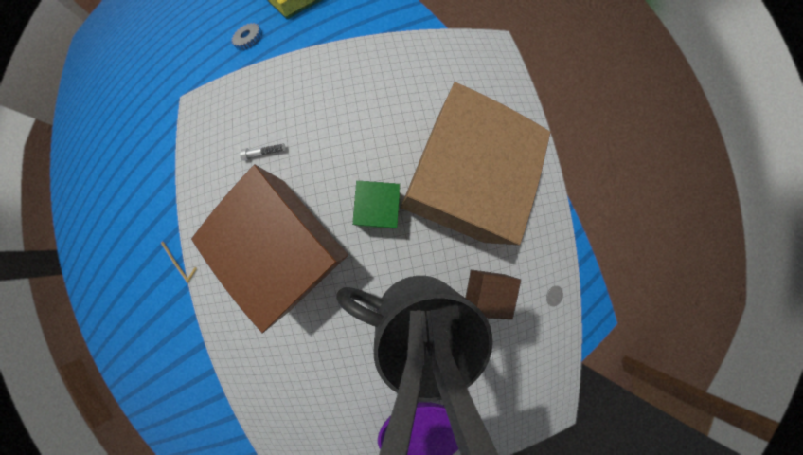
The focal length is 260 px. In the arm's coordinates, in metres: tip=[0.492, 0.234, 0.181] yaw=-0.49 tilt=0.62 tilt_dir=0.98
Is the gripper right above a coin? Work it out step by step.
Coin: at (554, 296)
Going straight down, the gripper lands at: (403, 277)
Offset right in the image ≈ 0.168 m
Offset up in the image ≈ -0.032 m
Image right, in the arm's axes = (cos(yaw), sin(yaw)) = (cos(-0.49), sin(-0.49)) = (0.882, -0.471)
Image up, in the arm's axes = (-sin(yaw), cos(yaw)) = (0.471, 0.882)
Move = offset right × image right + offset up × image up = 0.168 × (0.882, -0.471) + (-0.032) × (0.471, 0.882) = (0.133, -0.107) m
New position = tip + move = (0.492, 0.234) + (0.133, -0.107) = (0.625, 0.127) m
Length of the move = √(0.133² + (-0.107)²) = 0.171 m
Lined up (within 0.02 m)? 0.171 ≥ 0.02, so no
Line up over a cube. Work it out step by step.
Cube: at (376, 204)
Going straight down, the gripper lands at: (403, 277)
Offset right in the image ≈ -0.023 m
Offset up in the image ≈ 0.065 m
Image right, in the arm's axes = (cos(yaw), sin(yaw)) = (cos(-0.49), sin(-0.49)) = (0.882, -0.471)
Image up, in the arm's axes = (-sin(yaw), cos(yaw)) = (0.471, 0.882)
Move = offset right × image right + offset up × image up = -0.023 × (0.882, -0.471) + 0.065 × (0.471, 0.882) = (0.010, 0.068) m
New position = tip + move = (0.492, 0.234) + (0.010, 0.068) = (0.502, 0.302) m
Length of the move = √(0.010² + 0.068²) = 0.069 m
Lined up before the move (within 0.02 m)? 0.069 ≥ 0.02, so no
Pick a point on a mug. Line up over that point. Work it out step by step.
Mug: at (456, 319)
Going straight down, the gripper lands at: (403, 277)
Offset right in the image ≈ 0.052 m
Offset up in the image ≈ -0.044 m
Image right, in the arm's axes = (cos(yaw), sin(yaw)) = (cos(-0.49), sin(-0.49)) = (0.882, -0.471)
Image up, in the arm's axes = (-sin(yaw), cos(yaw)) = (0.471, 0.882)
Move = offset right × image right + offset up × image up = 0.052 × (0.882, -0.471) + (-0.044) × (0.471, 0.882) = (0.025, -0.063) m
New position = tip + move = (0.492, 0.234) + (0.025, -0.063) = (0.517, 0.171) m
Length of the move = √(0.025² + (-0.063)²) = 0.068 m
Lined up before the move (within 0.02 m)? 0.068 ≥ 0.02, so no
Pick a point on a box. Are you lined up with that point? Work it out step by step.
Box: at (479, 169)
Going straight down, the gripper lands at: (403, 277)
Offset right in the image ≈ 0.049 m
Offset up in the image ≈ 0.085 m
Image right, in the arm's axes = (cos(yaw), sin(yaw)) = (cos(-0.49), sin(-0.49)) = (0.882, -0.471)
Image up, in the arm's axes = (-sin(yaw), cos(yaw)) = (0.471, 0.882)
Move = offset right × image right + offset up × image up = 0.049 × (0.882, -0.471) + 0.085 × (0.471, 0.882) = (0.083, 0.052) m
New position = tip + move = (0.492, 0.234) + (0.083, 0.052) = (0.575, 0.286) m
Length of the move = √(0.083² + 0.052²) = 0.098 m
Lined up (within 0.02 m)? 0.098 ≥ 0.02, so no
